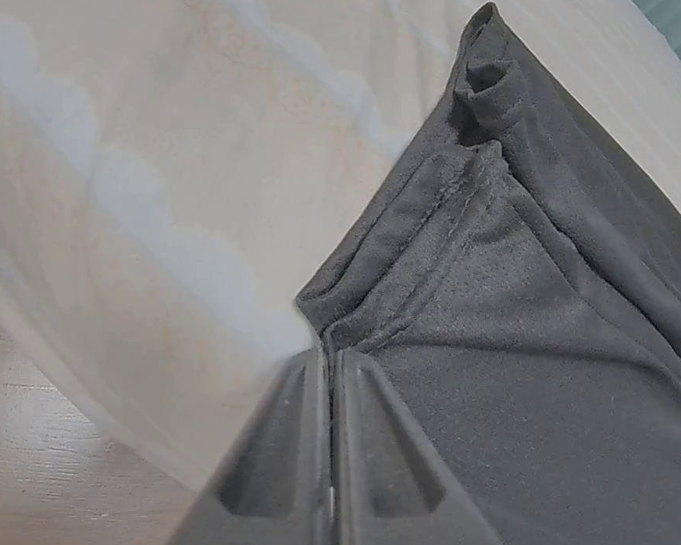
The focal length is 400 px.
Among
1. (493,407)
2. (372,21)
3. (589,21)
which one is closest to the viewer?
(493,407)

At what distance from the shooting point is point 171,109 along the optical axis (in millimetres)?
96

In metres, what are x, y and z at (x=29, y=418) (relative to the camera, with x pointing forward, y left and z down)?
(0.363, 0.312, 0.171)

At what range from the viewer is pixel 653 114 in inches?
13.95

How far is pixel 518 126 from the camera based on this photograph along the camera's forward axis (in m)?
0.153

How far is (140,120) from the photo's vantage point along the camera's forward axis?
0.092 m

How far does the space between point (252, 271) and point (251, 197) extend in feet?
0.063

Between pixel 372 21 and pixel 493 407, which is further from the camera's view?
pixel 372 21

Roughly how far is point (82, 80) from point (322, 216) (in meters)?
0.075

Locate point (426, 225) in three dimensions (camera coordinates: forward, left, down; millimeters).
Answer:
(127, -27, -14)

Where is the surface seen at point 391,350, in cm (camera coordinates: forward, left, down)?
(11.4, -1.4, 2.2)

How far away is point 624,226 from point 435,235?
133 mm

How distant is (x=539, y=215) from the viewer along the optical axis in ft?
0.484

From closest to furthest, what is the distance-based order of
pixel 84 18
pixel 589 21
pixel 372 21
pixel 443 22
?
pixel 84 18
pixel 372 21
pixel 443 22
pixel 589 21

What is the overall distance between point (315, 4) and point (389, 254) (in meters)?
0.102

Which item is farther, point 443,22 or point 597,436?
point 443,22

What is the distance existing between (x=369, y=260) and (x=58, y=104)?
9.2cm

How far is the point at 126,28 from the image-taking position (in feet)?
0.304

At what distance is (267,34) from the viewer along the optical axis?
0.118 metres

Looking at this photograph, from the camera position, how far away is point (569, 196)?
0.158m

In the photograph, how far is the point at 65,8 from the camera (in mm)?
84

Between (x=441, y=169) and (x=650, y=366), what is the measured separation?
0.138 metres

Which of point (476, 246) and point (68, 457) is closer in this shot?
point (476, 246)
